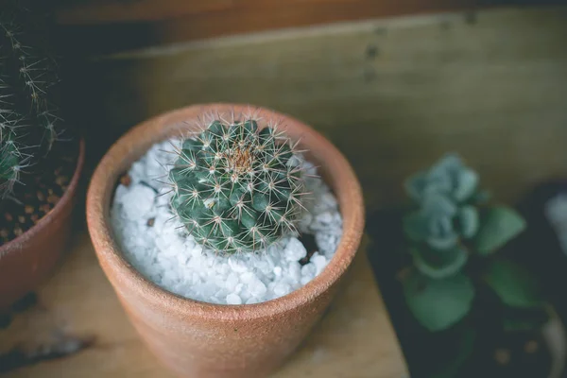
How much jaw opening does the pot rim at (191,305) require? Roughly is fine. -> 8 cm
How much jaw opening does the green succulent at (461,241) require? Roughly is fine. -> 5 cm
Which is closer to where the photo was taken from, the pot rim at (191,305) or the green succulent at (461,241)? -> the pot rim
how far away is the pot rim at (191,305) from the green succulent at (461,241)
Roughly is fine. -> 15 cm
